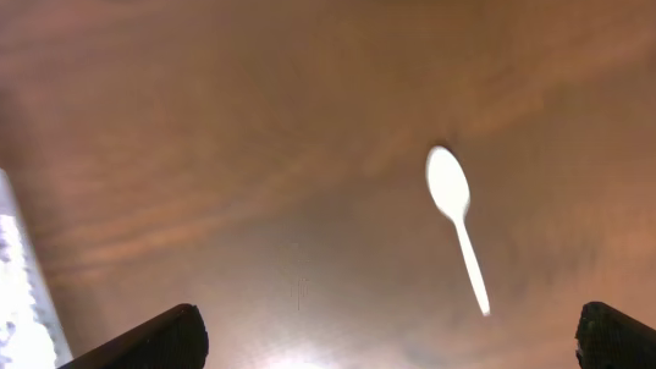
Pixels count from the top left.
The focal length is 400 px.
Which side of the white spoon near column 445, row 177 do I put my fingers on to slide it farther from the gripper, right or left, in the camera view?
left
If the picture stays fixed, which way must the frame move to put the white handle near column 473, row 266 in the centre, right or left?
right
